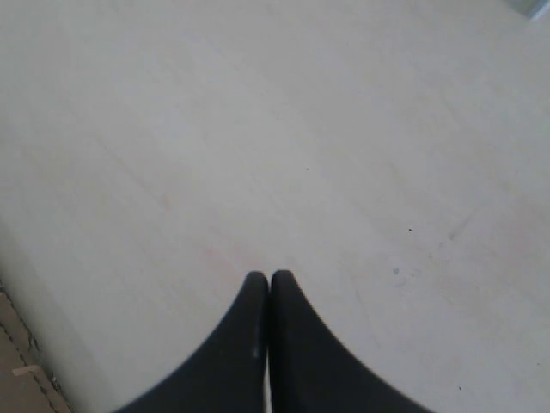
**Guess how far point (522, 262) is from the lens.**
~31.8 cm

**Guess how far point (142, 194) is from the lens.**
~33.1 cm

**Guess how far point (36, 268) is from the lens.**
~31.8 cm

**Guess how far point (222, 56) is from the lens.**
~36.0 cm

**Guess how far point (291, 198) is from the lens.**
~33.0 cm

**Guess how far point (117, 38) is from the lens.**
~36.4 cm

